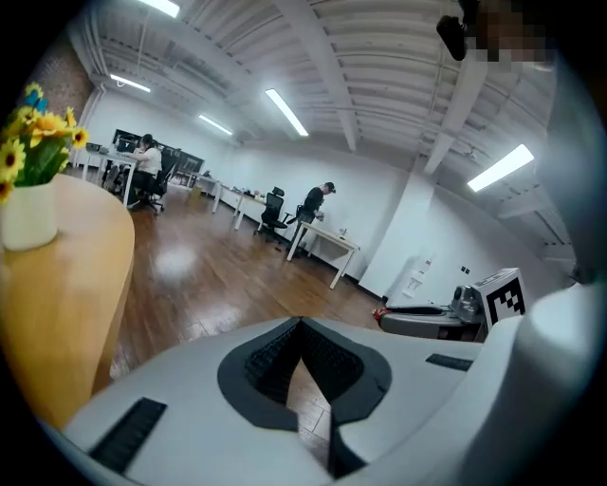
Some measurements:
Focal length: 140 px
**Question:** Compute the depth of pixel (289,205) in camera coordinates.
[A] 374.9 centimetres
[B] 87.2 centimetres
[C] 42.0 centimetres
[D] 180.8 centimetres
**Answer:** A

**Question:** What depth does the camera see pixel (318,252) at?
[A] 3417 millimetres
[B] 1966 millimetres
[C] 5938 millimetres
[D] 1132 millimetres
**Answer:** A

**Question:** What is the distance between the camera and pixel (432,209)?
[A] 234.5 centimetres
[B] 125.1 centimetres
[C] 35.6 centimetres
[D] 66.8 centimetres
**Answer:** A

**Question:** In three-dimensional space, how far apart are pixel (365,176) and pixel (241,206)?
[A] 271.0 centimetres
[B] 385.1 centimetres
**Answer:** B

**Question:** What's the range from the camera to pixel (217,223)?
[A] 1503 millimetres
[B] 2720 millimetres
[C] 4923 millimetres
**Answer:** B

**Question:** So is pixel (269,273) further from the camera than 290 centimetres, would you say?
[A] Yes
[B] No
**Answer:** B

